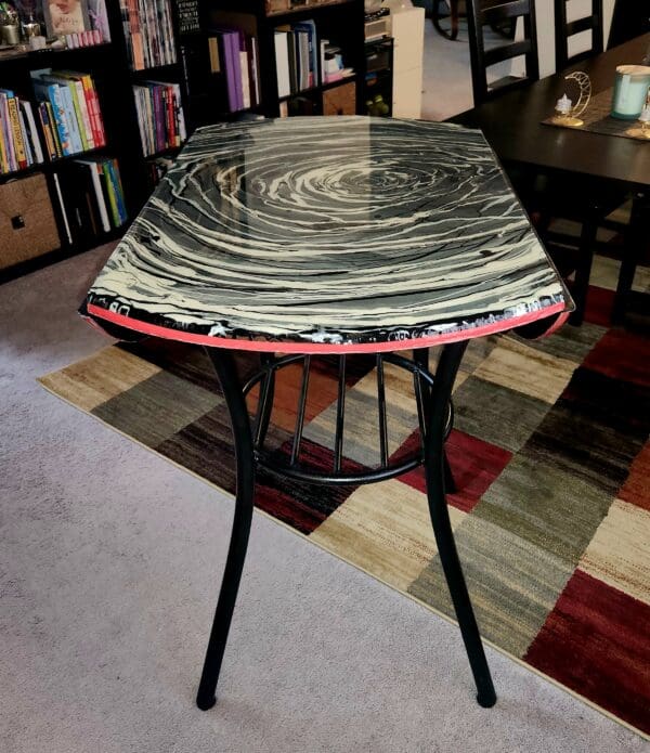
the book on shelf at column 68, row 112 breadth (m): 0.2
the book on shelf at column 68, row 112 length (m): 0.3
point-to-point distance the book at column 55, row 107–the black table frame at column 430, row 461 (m): 2.2
the black table frame at column 430, row 461 depth estimate (m): 1.8
sensor-to-book on shelf at column 68, row 112 distance (m): 3.5
the book at column 55, row 107 longest visible dimension (m): 0.3
